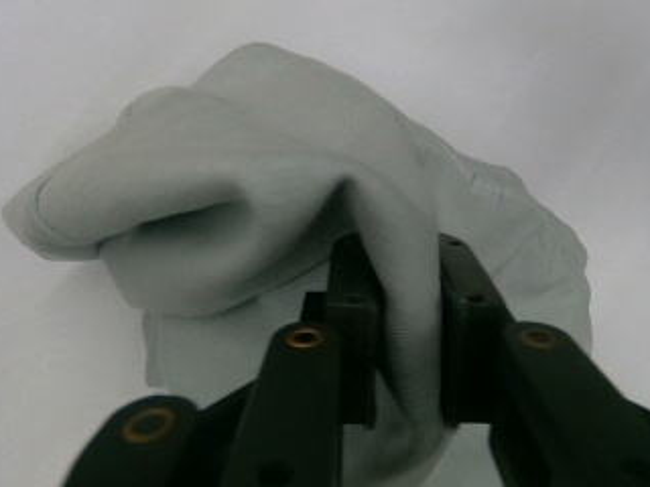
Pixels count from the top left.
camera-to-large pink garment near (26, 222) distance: No large pink garment in this image
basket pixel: Can't see any basket
